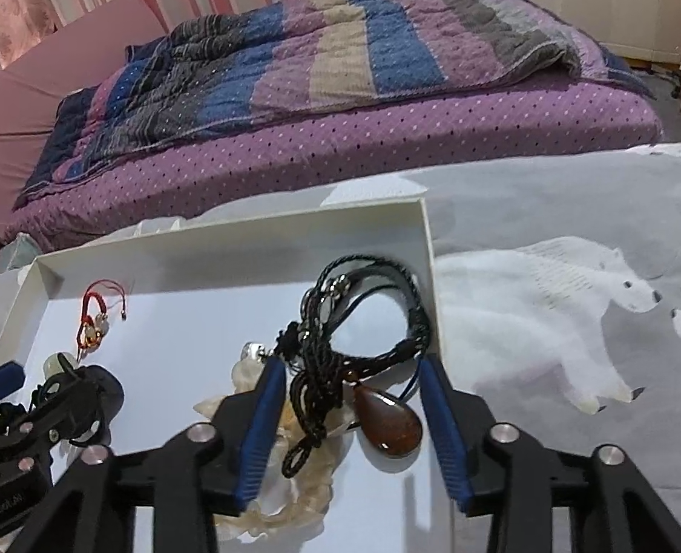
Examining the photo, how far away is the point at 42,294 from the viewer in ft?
0.85

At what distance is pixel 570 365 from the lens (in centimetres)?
15.5

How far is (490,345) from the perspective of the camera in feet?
0.57

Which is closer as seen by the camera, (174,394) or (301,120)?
(174,394)

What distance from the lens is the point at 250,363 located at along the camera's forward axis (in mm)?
184

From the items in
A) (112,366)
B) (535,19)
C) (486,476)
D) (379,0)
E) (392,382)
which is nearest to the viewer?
(486,476)

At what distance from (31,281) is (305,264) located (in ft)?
0.85

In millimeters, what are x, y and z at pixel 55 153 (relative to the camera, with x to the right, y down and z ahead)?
(-1152, -478, 1114)

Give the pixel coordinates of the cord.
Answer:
[316, 400]

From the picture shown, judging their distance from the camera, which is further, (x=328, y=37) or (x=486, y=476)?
(x=328, y=37)

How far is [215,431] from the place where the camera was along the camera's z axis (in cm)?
7.3

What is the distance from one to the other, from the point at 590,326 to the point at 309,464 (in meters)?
0.15

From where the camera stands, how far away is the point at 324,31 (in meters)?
1.14

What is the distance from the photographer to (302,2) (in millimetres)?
1595

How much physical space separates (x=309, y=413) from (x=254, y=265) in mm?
109

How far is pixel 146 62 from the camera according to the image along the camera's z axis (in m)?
1.29

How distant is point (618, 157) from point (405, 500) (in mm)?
292

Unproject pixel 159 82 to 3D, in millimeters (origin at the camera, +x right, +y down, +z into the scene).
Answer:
(-749, -786, 1248)
